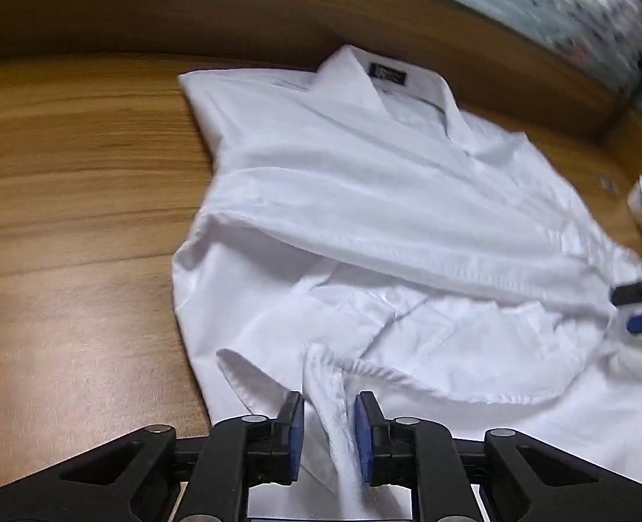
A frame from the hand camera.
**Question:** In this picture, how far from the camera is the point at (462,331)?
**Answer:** 28.0 cm

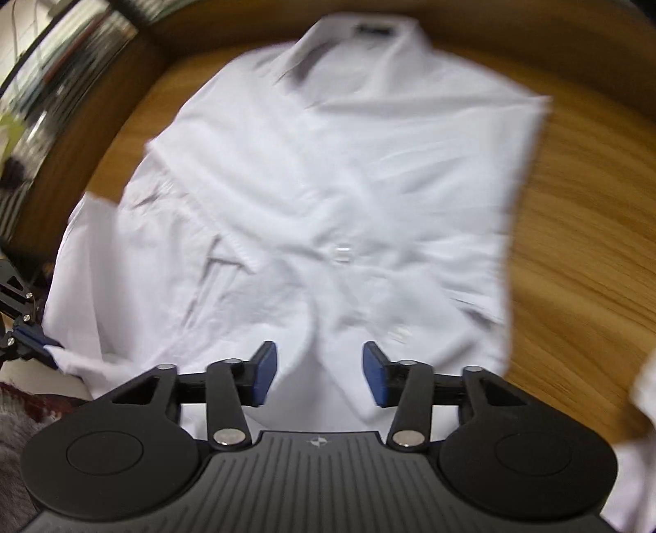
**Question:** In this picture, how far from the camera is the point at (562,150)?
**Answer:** 20.1 cm

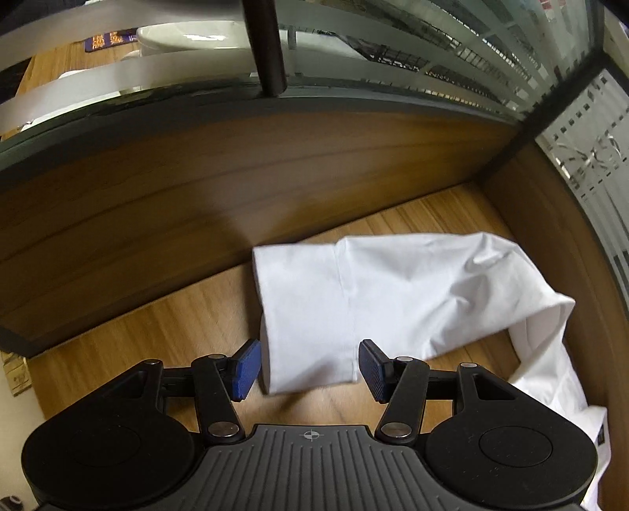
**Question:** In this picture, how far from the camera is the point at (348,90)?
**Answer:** 12.5 cm

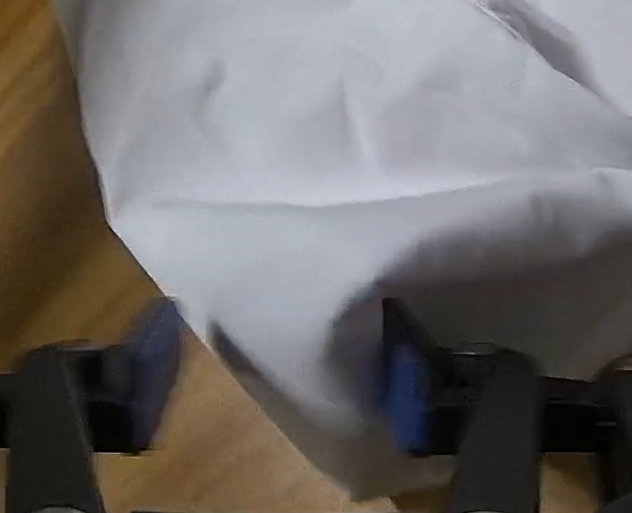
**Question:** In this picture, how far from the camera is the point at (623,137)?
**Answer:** 14.3 cm

